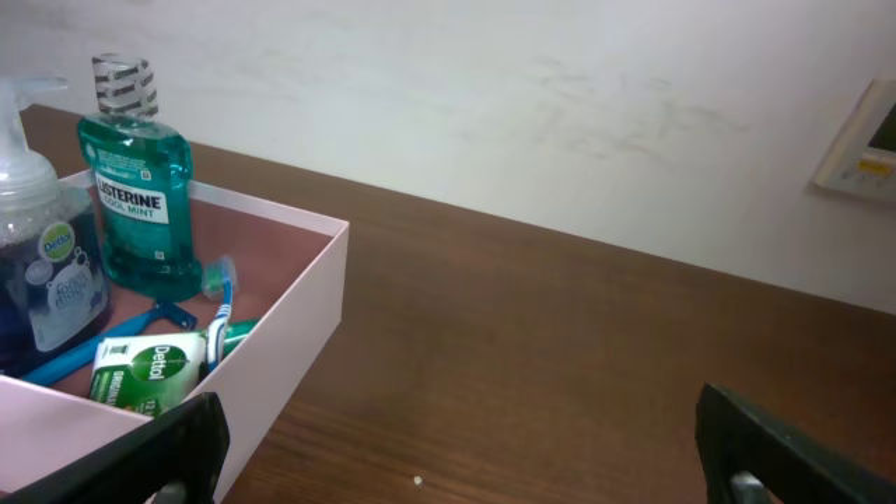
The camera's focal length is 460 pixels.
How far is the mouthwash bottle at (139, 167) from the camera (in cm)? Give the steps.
True size ≈ 17.6 cm
Endpoints: (115, 56), (168, 301)
Size in the image = √((168 - 115)² + (301 - 56)²) = 251 px
Distance from the camera = focal length · true size / size in the image = 460 · 17.6 / 251 = 32.3 cm
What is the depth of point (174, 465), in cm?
7.2
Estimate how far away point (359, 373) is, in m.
0.333
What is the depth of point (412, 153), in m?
0.612
